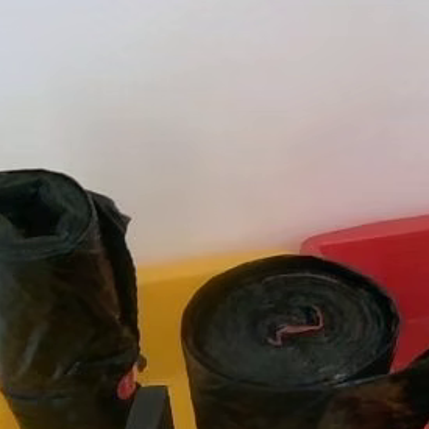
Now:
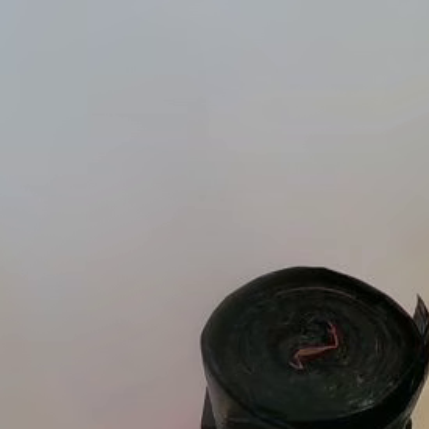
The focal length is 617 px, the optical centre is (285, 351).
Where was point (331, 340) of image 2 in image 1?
moved
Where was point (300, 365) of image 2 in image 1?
moved
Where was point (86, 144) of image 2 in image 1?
out of view
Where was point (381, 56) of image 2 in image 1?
out of view
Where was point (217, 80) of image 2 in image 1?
out of view
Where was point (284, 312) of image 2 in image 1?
moved
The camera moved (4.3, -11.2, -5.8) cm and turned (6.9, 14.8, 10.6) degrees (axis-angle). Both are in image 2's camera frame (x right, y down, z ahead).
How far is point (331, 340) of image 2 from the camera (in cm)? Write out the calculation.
Match in image 1: it moved, so can't triangulate
Estimated depth ≈ 14.3 cm
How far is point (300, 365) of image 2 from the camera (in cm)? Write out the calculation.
Match in image 1: it moved, so can't triangulate
Estimated depth ≈ 14.0 cm
